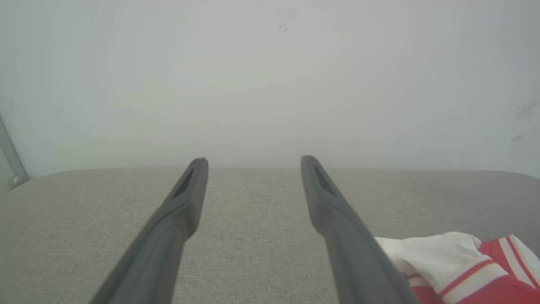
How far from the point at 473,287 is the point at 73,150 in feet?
2.485

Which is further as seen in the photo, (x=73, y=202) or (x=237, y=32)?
(x=237, y=32)

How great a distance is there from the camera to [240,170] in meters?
0.449

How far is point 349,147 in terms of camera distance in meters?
0.633

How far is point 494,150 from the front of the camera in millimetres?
696

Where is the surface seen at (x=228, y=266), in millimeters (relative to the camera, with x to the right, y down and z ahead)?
(-45, 123, 254)

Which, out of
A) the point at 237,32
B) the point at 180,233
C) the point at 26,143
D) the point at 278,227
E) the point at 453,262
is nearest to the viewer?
the point at 180,233

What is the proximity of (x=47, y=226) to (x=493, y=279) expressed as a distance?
461 millimetres

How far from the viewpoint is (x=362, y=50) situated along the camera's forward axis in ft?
1.721

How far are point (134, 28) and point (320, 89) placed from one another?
41.7 cm

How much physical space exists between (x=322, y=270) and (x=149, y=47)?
0.515 m

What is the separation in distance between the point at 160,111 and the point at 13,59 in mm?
319

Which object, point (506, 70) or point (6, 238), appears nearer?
point (6, 238)

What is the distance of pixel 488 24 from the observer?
52.9cm

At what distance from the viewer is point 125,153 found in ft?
1.903

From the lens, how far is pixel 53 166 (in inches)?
22.87

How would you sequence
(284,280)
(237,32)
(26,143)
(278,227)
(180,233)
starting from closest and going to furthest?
(180,233) < (284,280) < (278,227) < (237,32) < (26,143)

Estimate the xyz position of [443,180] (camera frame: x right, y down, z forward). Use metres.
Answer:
(0.340, 0.056, 0.462)

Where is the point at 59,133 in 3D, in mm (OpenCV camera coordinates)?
(-508, -43, 542)

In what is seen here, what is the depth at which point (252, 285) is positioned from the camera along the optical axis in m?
0.237

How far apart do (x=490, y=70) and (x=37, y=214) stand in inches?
38.21

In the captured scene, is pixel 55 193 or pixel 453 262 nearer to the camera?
pixel 453 262

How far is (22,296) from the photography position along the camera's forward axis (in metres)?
0.208
